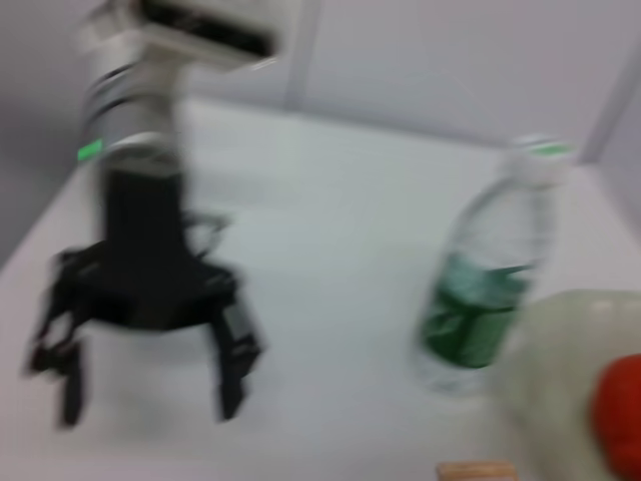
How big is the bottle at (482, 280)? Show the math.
True size ~ 18.9 cm
Endpoints: (432, 388), (549, 137)
Size in pixels = sqrt((549 - 432)**2 + (388 - 137)**2) = 277 px
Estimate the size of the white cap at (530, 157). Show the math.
True size ~ 3.2 cm
Endpoints: (510, 151), (566, 169)
Size in pixels = sqrt((566 - 510)**2 + (169 - 151)**2) = 59 px
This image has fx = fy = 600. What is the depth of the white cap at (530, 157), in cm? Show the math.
Depth = focal length * true size / size in pixels = 600 * 3.2 / 59 = 32.5 cm
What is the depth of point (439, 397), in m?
0.423
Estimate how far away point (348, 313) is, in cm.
47.9
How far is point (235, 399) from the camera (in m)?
0.309
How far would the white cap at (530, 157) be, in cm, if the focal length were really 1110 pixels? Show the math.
Depth = focal length * true size / size in pixels = 1110 * 3.2 / 59 = 60.2 cm
